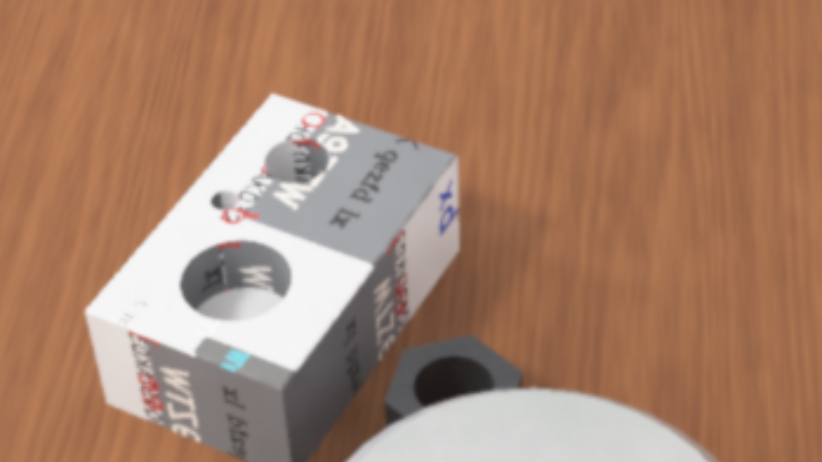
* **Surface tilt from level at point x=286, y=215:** 0 degrees
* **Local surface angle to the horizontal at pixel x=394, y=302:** 90 degrees
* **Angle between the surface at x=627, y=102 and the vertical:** 90 degrees
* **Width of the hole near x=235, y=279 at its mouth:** 2.4 centimeters
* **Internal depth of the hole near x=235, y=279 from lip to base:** 1.5 centimeters
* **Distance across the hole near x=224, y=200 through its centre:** 0.7 centimeters
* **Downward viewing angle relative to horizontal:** 45 degrees
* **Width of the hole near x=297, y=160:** 1.5 centimeters
